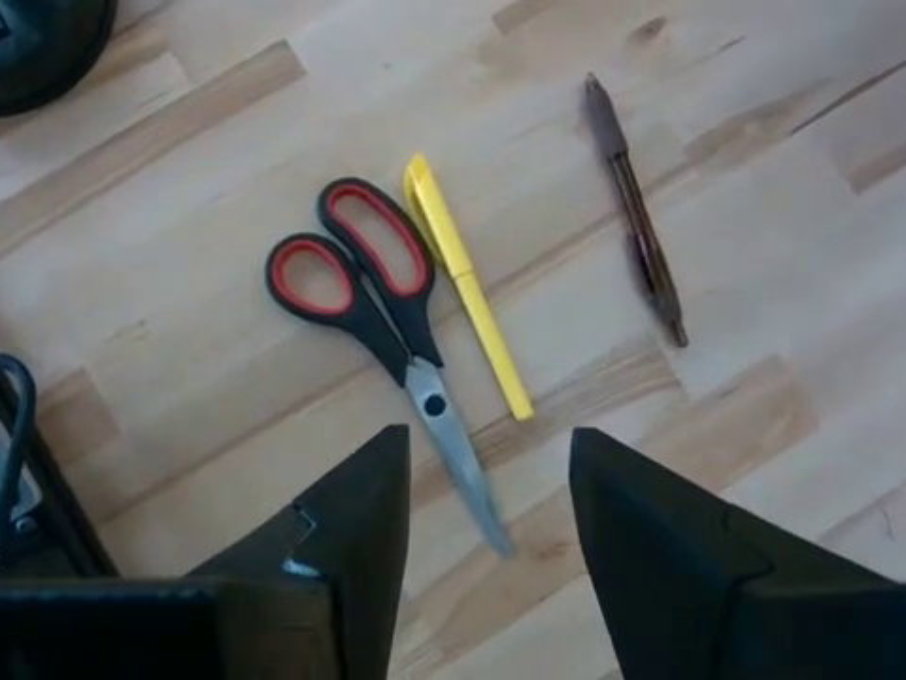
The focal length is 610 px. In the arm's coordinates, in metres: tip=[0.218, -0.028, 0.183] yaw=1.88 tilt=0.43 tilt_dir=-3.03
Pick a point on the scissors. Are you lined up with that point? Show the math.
Scissors: at (376, 322)
Spot straight below the gripper: (425, 412)
Gap right in the picture ~ -0.023 m
Gap up in the picture ~ 0.043 m
Picture right, in the arm's axes = (cos(yaw), sin(yaw)) = (cos(1.88), sin(1.88)) = (-0.304, 0.953)
Picture up, in the arm's axes = (-sin(yaw), cos(yaw)) = (-0.953, -0.304)
Move = gap right * picture right + gap up * picture up = -0.023 * (-0.304, 0.953) + 0.043 * (-0.953, -0.304) = (-0.034, -0.035) m
Target = tip + move = (0.218, -0.028) + (-0.034, -0.035) = (0.184, -0.063) m
Length of the move = sqrt((-0.034)**2 + (-0.035)**2) = 0.049 m
Lined up (within 0.02 m)? 0.049 >= 0.02, so no
